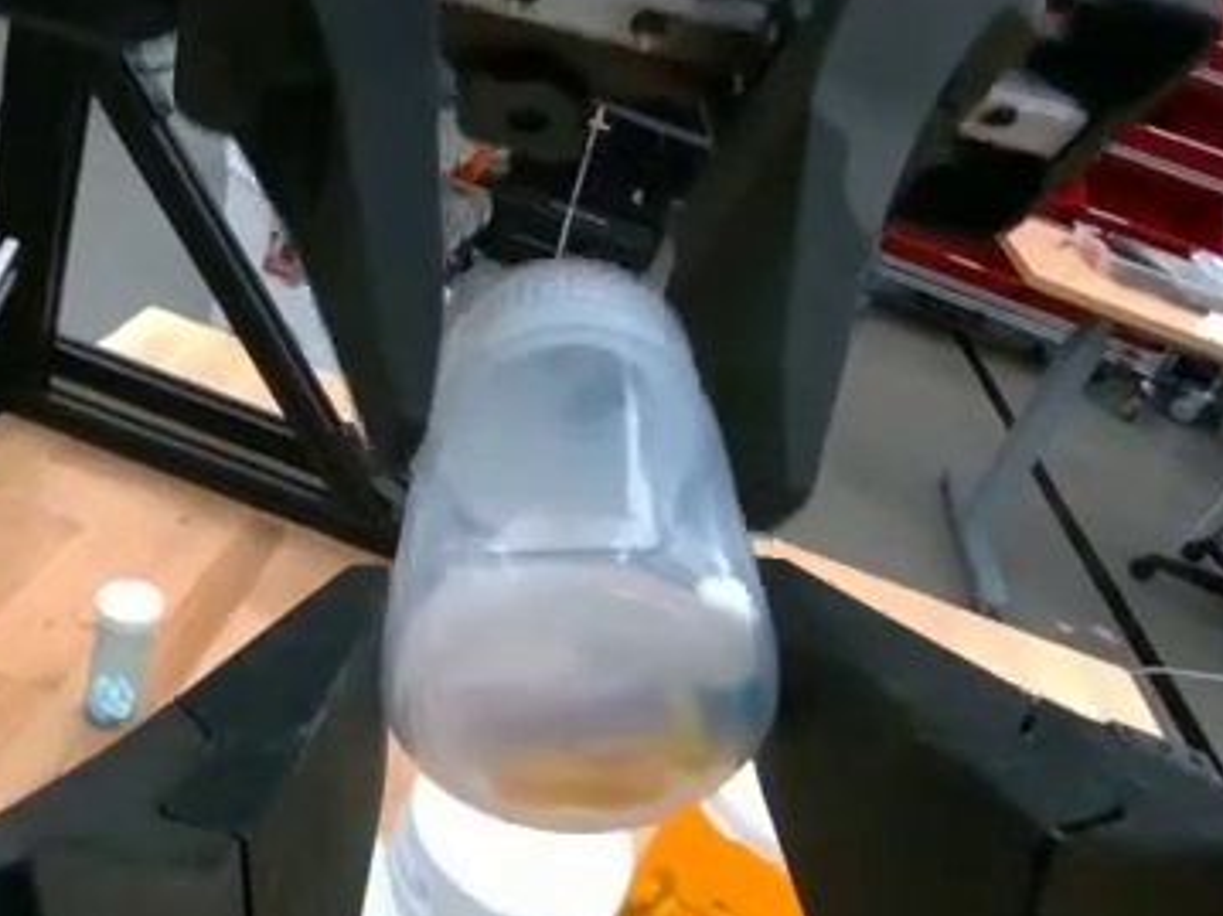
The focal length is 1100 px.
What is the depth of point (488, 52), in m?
0.180
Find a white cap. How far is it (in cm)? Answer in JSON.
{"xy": [131, 607], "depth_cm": 44.0}
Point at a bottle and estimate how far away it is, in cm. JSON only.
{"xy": [577, 628], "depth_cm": 8.6}
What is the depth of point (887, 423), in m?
3.348
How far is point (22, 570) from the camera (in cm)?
52.4
